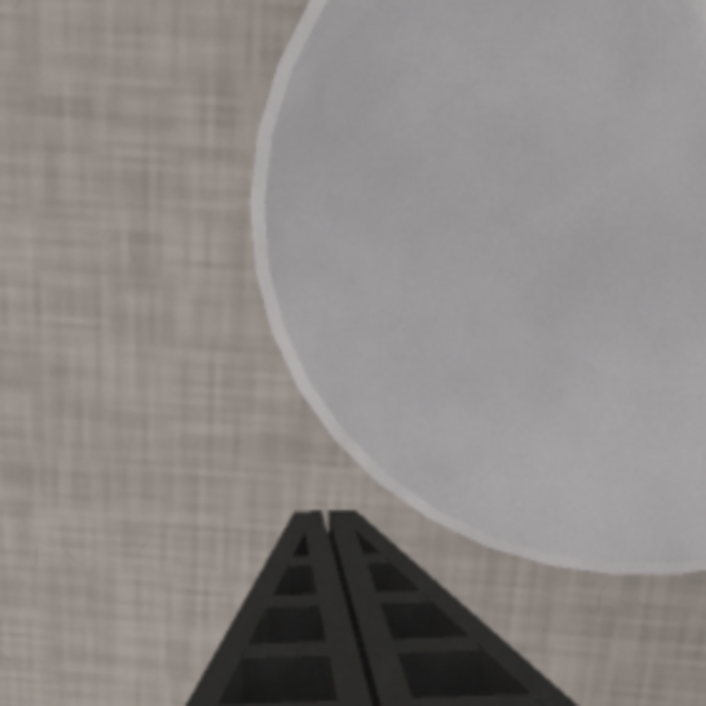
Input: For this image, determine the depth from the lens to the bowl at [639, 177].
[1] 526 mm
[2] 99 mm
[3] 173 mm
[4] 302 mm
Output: 4
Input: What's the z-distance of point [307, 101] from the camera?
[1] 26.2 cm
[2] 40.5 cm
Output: 1
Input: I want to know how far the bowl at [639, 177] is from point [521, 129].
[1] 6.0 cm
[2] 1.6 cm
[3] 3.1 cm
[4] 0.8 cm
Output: 3
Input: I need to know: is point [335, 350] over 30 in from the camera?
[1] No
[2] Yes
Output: 1
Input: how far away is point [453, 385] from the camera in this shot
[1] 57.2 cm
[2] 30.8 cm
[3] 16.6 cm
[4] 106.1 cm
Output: 2
